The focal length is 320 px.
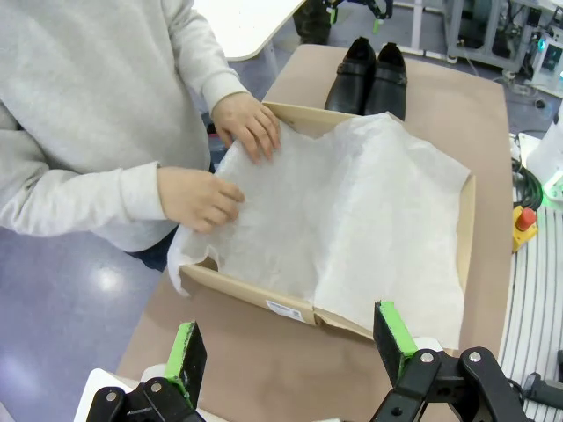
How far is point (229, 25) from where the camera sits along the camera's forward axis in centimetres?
98.1

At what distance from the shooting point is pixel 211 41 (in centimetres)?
55.6

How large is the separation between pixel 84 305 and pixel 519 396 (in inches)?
80.68

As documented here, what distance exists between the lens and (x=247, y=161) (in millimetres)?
534

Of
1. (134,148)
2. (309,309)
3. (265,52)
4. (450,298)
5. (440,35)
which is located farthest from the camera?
(440,35)

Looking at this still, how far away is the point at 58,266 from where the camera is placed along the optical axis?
177.3cm

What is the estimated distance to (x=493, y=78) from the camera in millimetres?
1841

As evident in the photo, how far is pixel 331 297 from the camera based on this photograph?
37.7 centimetres

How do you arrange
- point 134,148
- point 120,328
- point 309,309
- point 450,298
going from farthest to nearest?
1. point 120,328
2. point 134,148
3. point 450,298
4. point 309,309

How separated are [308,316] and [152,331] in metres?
0.286

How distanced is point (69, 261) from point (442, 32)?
11.152 ft

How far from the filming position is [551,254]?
0.554 m

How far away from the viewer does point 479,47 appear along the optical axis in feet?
5.953

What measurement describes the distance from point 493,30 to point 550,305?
203.0 cm

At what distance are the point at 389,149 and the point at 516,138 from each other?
562 millimetres

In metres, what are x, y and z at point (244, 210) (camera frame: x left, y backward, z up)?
(0.064, -0.537, 0.009)

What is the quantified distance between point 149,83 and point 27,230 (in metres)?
0.320

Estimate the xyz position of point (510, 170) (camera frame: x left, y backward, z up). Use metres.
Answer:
(-0.483, -0.549, 0.095)

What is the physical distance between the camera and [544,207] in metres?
0.607

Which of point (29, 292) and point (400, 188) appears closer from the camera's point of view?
point (400, 188)

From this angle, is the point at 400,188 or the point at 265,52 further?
the point at 265,52

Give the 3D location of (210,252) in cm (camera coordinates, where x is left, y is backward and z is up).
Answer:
(11.5, -50.5, -5.9)

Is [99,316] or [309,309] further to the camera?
[99,316]
